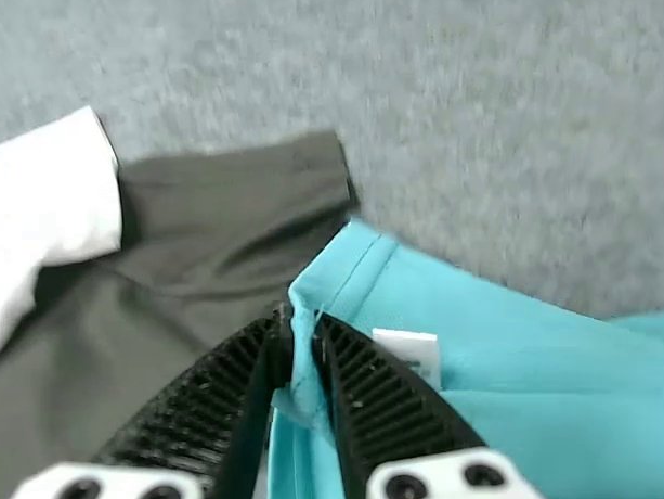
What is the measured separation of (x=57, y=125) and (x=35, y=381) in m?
0.141

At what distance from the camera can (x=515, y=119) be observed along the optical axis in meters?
0.235

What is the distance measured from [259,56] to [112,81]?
0.085 meters

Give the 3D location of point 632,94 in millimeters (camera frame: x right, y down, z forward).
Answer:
(140, -72, 234)

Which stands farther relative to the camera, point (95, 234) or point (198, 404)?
point (95, 234)

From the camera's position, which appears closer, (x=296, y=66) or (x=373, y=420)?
(x=373, y=420)

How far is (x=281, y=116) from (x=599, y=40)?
16.5cm

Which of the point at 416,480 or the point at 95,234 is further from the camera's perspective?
the point at 95,234

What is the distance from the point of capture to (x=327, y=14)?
0.905 feet

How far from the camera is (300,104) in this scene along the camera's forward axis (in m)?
0.251

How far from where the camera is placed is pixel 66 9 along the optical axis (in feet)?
1.021

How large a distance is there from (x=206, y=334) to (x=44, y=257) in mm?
88

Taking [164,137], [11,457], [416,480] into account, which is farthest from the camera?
[164,137]

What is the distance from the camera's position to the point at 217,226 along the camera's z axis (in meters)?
0.226

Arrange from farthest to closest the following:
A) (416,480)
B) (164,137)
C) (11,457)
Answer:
(164,137), (11,457), (416,480)

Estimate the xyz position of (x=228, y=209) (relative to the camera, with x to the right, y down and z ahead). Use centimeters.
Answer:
(-4.9, -1.9, 22.9)

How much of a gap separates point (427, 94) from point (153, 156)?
0.141 meters

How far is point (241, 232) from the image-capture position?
0.221 meters

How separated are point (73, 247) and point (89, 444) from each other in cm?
8.8

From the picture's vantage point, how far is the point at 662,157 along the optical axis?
0.216 metres

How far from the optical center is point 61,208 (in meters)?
0.237

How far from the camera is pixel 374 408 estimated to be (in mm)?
93

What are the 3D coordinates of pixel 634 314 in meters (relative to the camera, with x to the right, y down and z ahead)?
(0.116, 0.025, 0.193)
